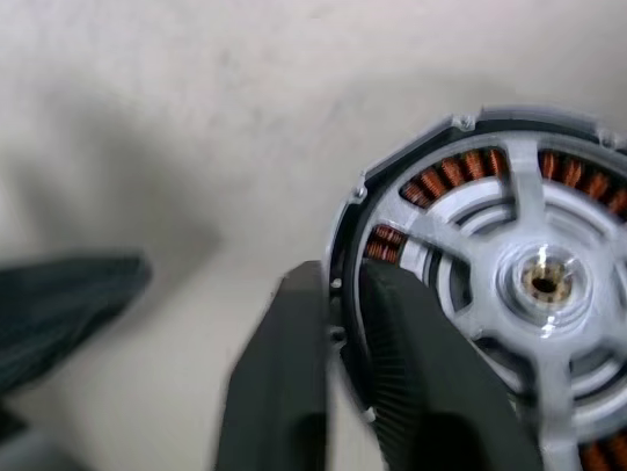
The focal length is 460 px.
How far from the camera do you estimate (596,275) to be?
0.300ft

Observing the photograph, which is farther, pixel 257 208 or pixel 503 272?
pixel 257 208

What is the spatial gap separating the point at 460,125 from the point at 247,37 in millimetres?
82

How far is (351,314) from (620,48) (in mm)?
106

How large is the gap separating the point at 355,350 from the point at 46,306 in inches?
3.09

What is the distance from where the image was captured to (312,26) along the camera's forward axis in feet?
0.475

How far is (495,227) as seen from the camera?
3.89 inches

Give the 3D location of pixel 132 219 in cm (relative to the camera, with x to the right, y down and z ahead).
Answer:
(-5.9, -0.5, 14.6)

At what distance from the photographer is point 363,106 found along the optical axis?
0.139 m

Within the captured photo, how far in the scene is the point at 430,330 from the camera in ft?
0.227

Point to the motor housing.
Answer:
(446, 172)

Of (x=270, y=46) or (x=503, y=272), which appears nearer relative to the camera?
(x=503, y=272)

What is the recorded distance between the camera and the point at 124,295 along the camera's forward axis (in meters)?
0.124

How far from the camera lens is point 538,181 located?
97 millimetres

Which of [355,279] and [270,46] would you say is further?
[270,46]

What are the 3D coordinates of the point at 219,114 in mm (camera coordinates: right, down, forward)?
(-30, -39, 146)

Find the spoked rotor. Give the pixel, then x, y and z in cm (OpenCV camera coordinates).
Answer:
[542,281], at (4.5, 0.9, 9.3)

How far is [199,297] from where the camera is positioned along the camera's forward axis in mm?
138

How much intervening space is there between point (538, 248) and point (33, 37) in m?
0.181
